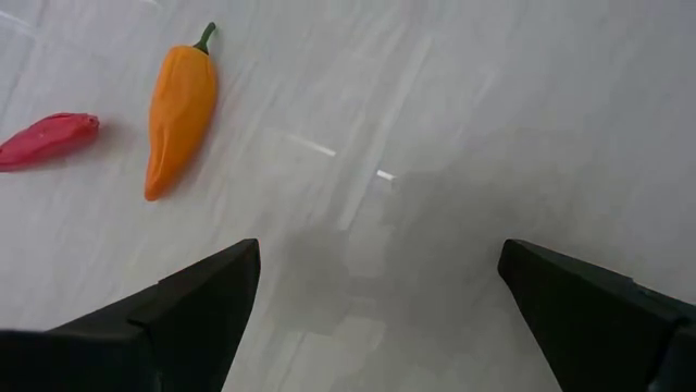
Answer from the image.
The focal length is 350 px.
How far is the spot at (309, 110) from where the picture was taken? (Unit: inches) A rough figure will do.
5 in
Where in the image can you see the orange pepper?
(179, 108)
